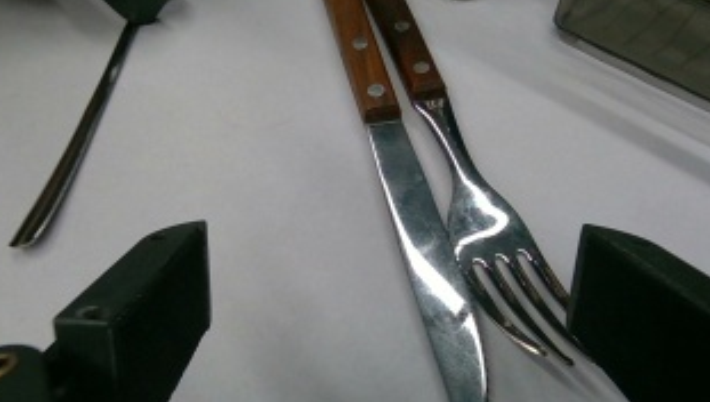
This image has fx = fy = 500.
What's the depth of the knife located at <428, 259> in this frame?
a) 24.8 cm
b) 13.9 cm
b
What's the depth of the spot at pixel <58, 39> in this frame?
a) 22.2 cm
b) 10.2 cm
a
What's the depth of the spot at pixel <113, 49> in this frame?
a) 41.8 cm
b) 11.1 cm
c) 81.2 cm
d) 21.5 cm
d
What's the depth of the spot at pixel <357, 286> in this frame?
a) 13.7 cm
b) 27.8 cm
a
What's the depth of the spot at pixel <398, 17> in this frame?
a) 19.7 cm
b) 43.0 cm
a
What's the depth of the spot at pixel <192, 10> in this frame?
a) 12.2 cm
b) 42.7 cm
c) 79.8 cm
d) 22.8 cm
d
